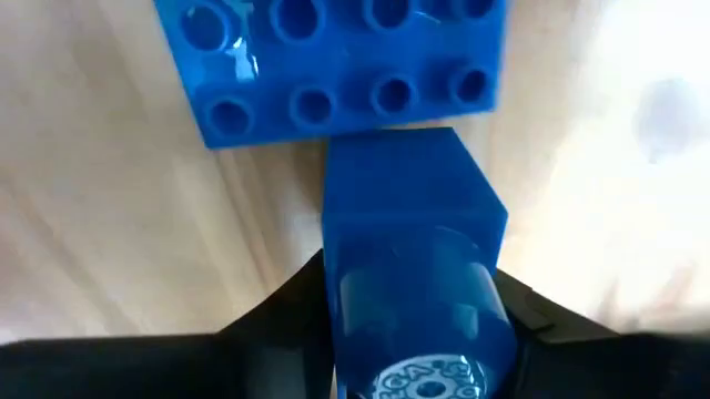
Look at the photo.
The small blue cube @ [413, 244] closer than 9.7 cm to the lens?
Yes
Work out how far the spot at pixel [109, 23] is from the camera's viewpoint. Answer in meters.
The spot at pixel [109, 23] sits about 0.084 m away.
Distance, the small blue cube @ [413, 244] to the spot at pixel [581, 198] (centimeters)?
Just about 10.5 cm.
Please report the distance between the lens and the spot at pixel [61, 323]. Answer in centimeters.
13.4 cm.
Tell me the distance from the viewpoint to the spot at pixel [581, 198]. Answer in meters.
Close to 0.137 m.
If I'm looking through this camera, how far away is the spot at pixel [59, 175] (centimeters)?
Looks like 10.2 cm.
